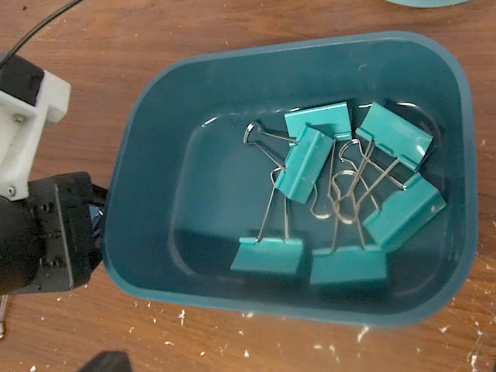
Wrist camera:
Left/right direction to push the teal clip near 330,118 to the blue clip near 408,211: right.
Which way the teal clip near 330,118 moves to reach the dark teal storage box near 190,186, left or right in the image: left.
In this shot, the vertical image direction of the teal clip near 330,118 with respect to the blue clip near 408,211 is up.
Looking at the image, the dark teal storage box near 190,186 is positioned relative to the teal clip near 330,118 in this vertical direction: down.
